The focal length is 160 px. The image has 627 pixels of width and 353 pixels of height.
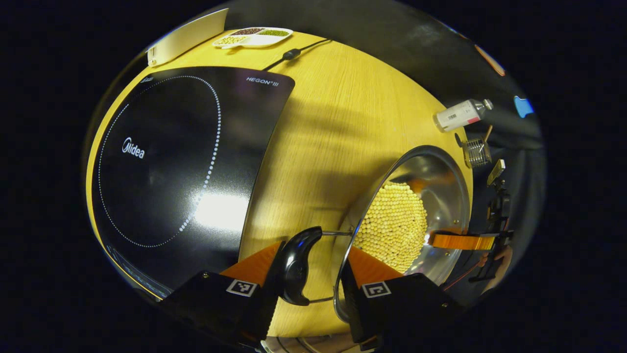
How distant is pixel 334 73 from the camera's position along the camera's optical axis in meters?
0.203

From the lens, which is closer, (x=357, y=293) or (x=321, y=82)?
(x=357, y=293)

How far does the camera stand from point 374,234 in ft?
0.597

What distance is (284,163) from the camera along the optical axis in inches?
6.45

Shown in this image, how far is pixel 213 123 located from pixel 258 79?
68mm

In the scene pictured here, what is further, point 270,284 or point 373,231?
point 373,231

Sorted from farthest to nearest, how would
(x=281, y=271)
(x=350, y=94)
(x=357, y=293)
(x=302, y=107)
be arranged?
(x=350, y=94), (x=302, y=107), (x=281, y=271), (x=357, y=293)

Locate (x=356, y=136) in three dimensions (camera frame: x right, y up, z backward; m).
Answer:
(0.057, 0.066, -0.196)

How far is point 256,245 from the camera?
0.144 m

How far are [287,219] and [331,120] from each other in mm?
146

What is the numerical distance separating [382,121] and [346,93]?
0.250 feet

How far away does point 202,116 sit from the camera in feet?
0.324

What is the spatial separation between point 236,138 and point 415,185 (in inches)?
9.14

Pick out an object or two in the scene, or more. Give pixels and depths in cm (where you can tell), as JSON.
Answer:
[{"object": "divided white dish", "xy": [252, 36]}, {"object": "steel pot", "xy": [440, 186]}, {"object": "white board", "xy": [186, 36]}, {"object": "white bottle", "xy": [463, 115]}, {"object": "black cable", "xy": [294, 53]}, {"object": "wooden table", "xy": [332, 122], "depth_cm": 18.8}]

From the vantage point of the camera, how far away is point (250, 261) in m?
0.096

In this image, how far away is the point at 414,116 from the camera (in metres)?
0.246

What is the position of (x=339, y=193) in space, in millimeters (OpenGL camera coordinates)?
(29, -18, -179)

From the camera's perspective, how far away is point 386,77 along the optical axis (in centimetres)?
24.4
